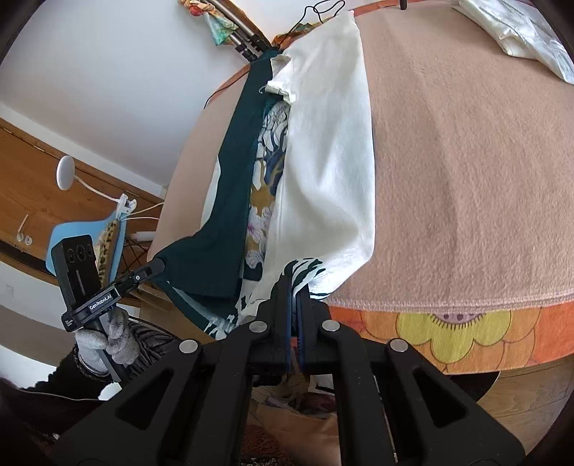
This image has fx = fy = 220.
**Question:** Say whether the surface at (405, 215) sits closer to the lens than the spot at (448, 333) does. Return JSON.
**Answer:** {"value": false}

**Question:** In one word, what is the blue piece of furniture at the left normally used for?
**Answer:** Sitting

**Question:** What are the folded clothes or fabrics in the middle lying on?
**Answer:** They are lying on a table covered with a brownish-pink cloth that has a colourful patterned border.

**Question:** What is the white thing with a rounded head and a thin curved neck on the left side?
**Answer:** A desk lamp

**Question:** What's the depth of the surface at (324, 115) in this frame in m? Return JSON.
**Answer:** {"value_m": 0.203}

